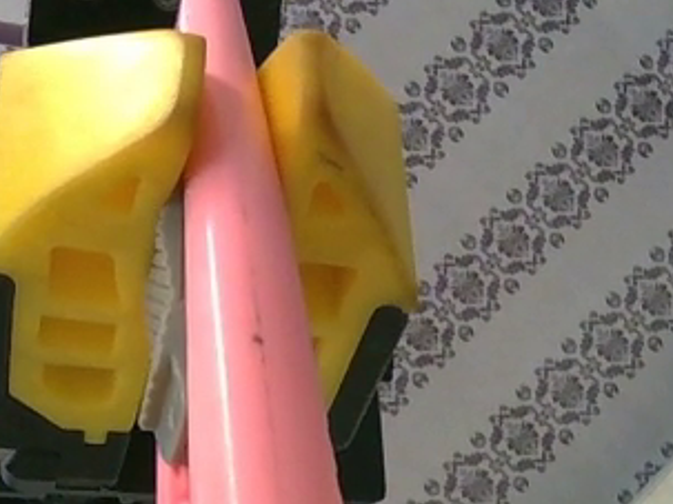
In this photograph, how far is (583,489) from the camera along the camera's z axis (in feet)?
2.750

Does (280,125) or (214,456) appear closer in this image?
(214,456)

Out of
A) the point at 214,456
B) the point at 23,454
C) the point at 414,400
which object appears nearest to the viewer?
the point at 214,456

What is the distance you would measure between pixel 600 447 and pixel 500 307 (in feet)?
0.521

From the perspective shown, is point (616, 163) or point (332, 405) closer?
point (332, 405)

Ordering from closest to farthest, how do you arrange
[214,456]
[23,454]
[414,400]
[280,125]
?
1. [214,456]
2. [280,125]
3. [23,454]
4. [414,400]

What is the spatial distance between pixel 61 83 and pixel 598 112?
31.29 inches

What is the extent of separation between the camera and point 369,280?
4.76 inches

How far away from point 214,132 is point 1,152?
0.099 feet

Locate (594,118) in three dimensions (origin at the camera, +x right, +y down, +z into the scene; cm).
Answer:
(23.5, -12.4, 84.7)

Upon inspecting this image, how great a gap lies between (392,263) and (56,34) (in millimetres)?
108

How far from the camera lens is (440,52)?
817 millimetres

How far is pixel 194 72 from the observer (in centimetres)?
10.1

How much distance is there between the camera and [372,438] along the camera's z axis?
169mm

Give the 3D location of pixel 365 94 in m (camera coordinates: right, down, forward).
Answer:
(0.004, -0.022, 0.122)

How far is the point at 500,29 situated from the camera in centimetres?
82.9

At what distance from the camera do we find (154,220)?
0.107 meters

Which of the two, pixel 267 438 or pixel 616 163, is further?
pixel 616 163

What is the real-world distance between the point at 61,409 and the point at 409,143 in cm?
69.9

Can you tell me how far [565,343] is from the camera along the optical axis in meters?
0.838

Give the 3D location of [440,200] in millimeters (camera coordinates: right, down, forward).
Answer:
(92, -47, 815)

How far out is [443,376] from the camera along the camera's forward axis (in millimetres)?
813

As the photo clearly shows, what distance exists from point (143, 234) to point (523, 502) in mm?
777
